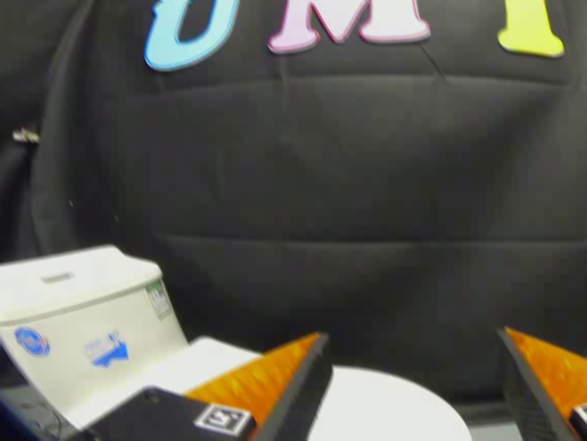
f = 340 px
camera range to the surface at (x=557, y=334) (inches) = 22
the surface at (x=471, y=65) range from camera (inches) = 21
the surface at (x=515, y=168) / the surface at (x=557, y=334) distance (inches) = 19
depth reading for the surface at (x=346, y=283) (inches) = 27
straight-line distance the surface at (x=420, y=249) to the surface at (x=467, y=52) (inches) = 19
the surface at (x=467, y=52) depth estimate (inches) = 21
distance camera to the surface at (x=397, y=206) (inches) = 25
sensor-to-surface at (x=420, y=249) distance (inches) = 25
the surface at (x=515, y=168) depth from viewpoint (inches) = 22
